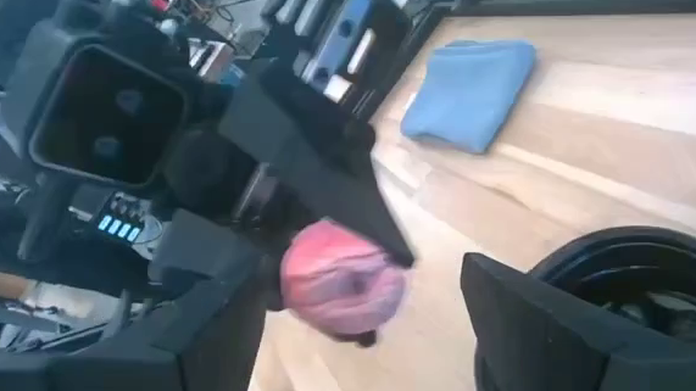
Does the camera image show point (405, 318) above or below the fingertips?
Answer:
below
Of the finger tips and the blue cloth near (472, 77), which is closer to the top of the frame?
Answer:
the blue cloth near (472, 77)
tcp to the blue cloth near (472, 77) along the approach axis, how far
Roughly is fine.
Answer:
358 mm
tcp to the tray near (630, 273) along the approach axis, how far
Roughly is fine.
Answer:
114 mm
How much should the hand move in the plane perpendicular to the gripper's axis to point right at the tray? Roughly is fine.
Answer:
right by 168 mm, down by 67 mm
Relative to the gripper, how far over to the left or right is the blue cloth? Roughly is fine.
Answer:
right by 136 mm
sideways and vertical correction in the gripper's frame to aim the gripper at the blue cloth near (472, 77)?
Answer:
right by 136 mm, up by 35 mm
